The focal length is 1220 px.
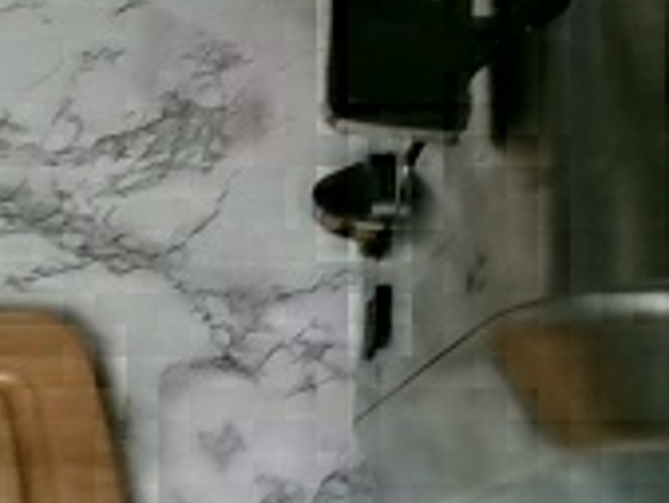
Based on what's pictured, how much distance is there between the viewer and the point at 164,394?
1.156 feet

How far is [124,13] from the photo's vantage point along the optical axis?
1.263 ft

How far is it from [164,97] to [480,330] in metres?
0.189

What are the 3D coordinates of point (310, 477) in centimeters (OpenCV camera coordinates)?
(-0.7, 6.4, 35.1)

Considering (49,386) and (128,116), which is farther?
(128,116)

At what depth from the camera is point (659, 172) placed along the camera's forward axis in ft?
0.654

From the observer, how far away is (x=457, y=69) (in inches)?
8.89

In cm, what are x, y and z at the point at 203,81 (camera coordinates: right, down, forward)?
(-4.1, -5.4, 38.2)

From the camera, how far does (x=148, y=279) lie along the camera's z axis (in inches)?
14.24

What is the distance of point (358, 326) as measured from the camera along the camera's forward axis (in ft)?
1.199

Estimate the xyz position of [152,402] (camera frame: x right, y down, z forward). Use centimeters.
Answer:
(-5.2, 4.4, 35.1)

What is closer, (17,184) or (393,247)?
(393,247)

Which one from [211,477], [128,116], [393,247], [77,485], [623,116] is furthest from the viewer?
[128,116]

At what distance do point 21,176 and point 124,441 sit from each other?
87mm

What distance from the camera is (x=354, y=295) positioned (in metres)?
0.369

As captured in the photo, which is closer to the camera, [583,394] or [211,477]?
[583,394]

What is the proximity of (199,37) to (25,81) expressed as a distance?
0.188 ft

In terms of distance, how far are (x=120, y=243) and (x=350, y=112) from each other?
153 millimetres

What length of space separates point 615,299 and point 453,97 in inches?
2.00

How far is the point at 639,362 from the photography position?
196mm

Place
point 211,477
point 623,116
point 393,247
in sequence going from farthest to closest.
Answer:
point 211,477
point 393,247
point 623,116

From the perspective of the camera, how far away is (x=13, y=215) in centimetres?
36.2

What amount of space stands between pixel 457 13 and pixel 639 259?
5.9cm
